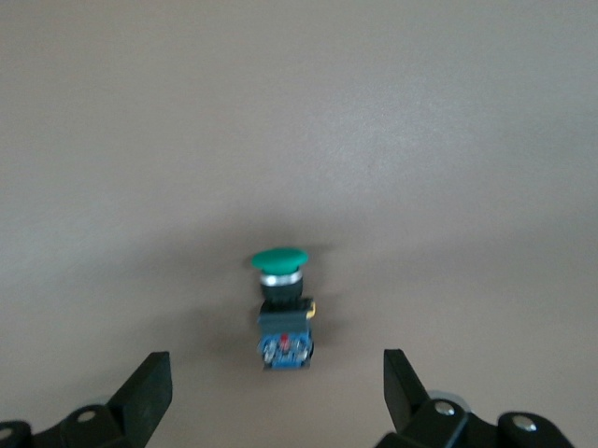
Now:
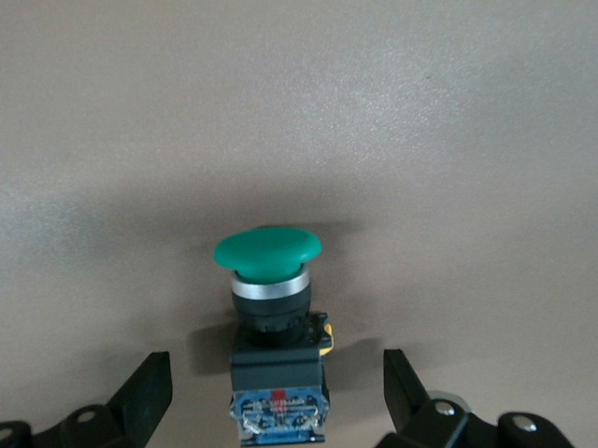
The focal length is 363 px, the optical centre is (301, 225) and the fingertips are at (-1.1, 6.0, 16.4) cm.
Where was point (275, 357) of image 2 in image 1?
[283, 316]
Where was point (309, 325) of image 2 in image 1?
[302, 302]
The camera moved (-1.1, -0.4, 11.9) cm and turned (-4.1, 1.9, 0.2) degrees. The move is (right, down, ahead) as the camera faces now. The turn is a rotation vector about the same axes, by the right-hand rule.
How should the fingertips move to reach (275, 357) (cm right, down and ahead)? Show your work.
Match in image 1: (283, 316)
Lens distortion: small
Corrected for the turn = (283, 316) rotated by (4.1, -1.9, -0.2) degrees = (272, 289)
Disparity in y = 289 - 357 = -68 px
Pixels from centre = 289 - 225 = 64 px
Depth = (focal length × move down - pixels from centre × move ahead) / disparity = (363 × (-0.4) - 64 × 11.9) / (-68) = (-145.2 - 761.6) / (-68) = -906.8 / (-68) = 13.3 cm
Right of the camera = (x - centre x) × depth / focal length = (275 - 301) × 13.3 / 363 = -1.0 cm
Down from the camera = (y - centre y) × depth / focal length = (357 - 225) × 13.3 / 363 = 4.8 cm
Offset = (right, down, depth) - fingertips = (-1.0, 4.8, 13.3) - (-1.1, 6.0, 16.4) = (0.1, -1.2, -3.1) cm
Would closing now pinch that exact spot? maybe
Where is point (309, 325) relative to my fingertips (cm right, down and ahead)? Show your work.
Match in image 1: (302, 302)
Lens distortion: small
Corrected for the turn = (302, 302) rotated by (4.1, -1.9, -0.2) degrees = (290, 275)
Disparity in y = 275 - 325 = -50 px
Pixels from centre = 275 - 225 = 50 px
Depth = (focal length × move down - pixels from centre × move ahead) / disparity = (363 × (-0.4) - 50 × 11.9) / (-50) = (-145.2 - 595) / (-50) = -740.2 / (-50) = 14.8 cm
Right of the camera = (x - centre x) × depth / focal length = (309 - 301) × 14.8 / 363 = 0.3 cm
Down from the camera = (y - centre y) × depth / focal length = (325 - 225) × 14.8 / 363 = 4.1 cm
Offset = (right, down, depth) - fingertips = (0.3, 4.1, 14.8) - (-1.1, 6.0, 16.4) = (1.4, -1.9, -1.6) cm
Would closing now pinch that exact spot? no
